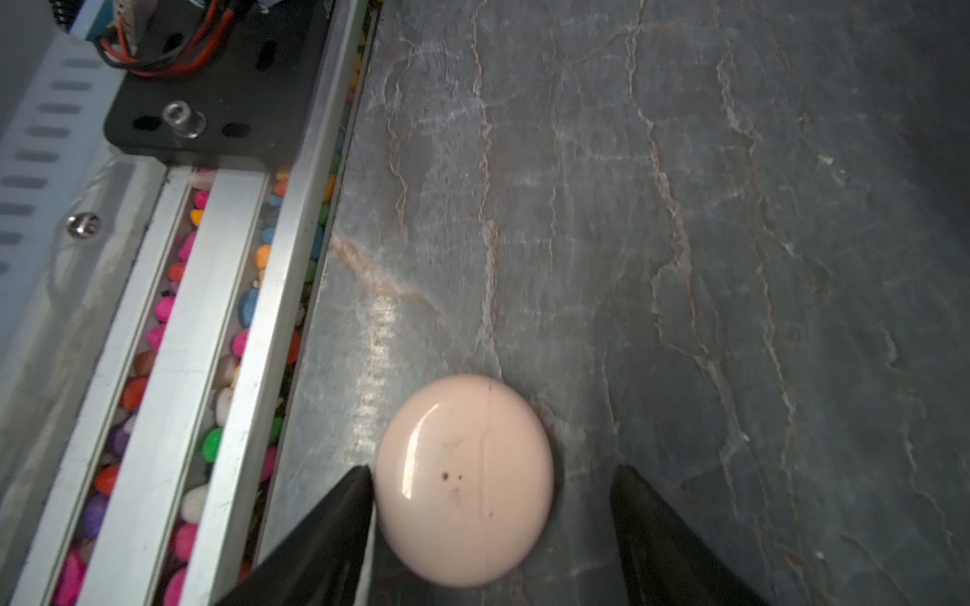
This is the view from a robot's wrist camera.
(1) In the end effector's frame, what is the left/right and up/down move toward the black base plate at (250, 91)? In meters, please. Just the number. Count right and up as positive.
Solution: [-0.094, 0.093]
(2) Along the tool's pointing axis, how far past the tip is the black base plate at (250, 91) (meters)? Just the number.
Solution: 0.095
